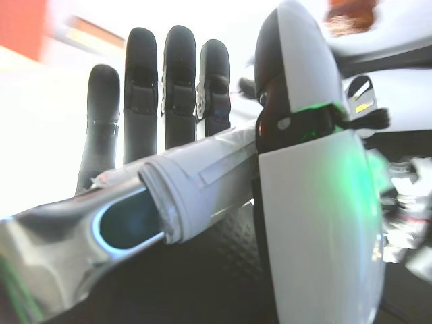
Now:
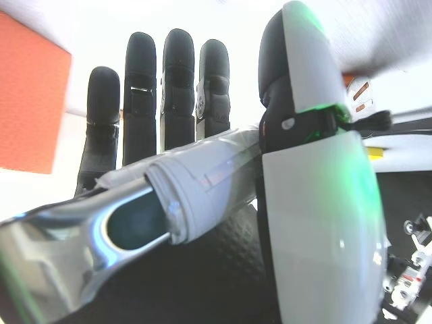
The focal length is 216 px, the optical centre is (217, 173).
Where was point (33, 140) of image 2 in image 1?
[25, 24]
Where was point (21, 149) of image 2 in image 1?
[12, 30]
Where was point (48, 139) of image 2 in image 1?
[41, 28]
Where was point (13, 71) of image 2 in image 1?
out of view
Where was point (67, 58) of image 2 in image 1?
out of view
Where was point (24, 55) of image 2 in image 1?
out of view
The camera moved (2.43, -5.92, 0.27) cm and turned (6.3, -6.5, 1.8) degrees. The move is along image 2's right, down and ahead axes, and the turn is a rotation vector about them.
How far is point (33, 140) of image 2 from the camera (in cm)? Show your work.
In image 1: (25, 24)
Lens distortion: too large to triangulate
Estimated depth: about 16.5 cm
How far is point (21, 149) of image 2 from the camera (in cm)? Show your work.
In image 1: (12, 30)
Lens distortion: too large to triangulate
Estimated depth: about 15.7 cm
